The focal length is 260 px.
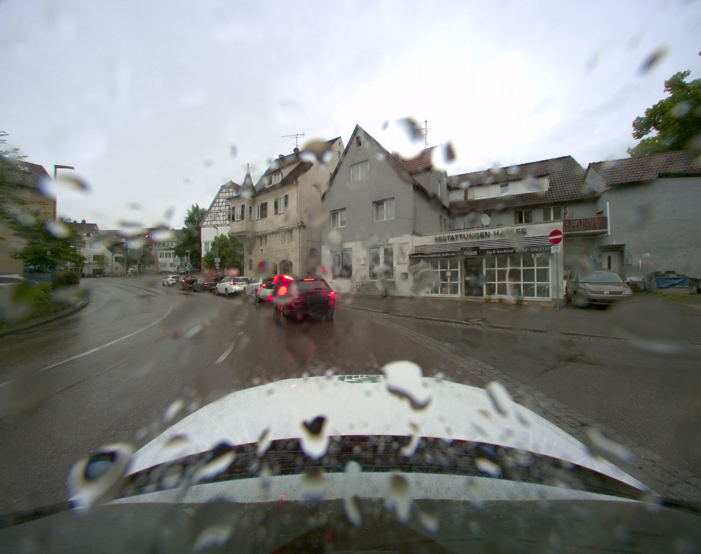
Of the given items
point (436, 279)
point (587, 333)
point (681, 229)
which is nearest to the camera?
point (587, 333)

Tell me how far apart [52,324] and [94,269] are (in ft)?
245

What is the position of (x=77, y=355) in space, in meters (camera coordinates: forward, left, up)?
(5.42, 5.75, -1.63)

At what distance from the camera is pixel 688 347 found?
18.7ft

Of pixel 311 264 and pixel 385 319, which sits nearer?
pixel 385 319

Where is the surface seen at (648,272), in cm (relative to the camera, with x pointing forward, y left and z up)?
(1708, -1908, 16)

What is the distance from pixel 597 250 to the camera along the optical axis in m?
19.3

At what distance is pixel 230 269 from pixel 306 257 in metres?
27.1

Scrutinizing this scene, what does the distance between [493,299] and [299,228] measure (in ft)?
51.1

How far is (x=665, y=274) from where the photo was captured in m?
15.2

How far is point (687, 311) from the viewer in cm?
998

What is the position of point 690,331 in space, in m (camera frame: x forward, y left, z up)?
(7.21, -9.21, -1.52)

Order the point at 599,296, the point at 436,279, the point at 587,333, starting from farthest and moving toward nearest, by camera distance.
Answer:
1. the point at 436,279
2. the point at 599,296
3. the point at 587,333

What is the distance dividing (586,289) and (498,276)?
136 inches

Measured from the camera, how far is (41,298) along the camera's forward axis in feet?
34.7

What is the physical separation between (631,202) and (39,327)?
103ft

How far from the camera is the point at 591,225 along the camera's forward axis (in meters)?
18.5

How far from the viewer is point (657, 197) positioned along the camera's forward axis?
55.5 feet

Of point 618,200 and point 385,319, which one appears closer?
point 385,319

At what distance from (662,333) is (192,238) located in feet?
266

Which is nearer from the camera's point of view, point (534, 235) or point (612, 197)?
point (534, 235)

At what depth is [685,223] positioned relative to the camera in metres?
16.3

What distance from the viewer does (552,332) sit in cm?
697
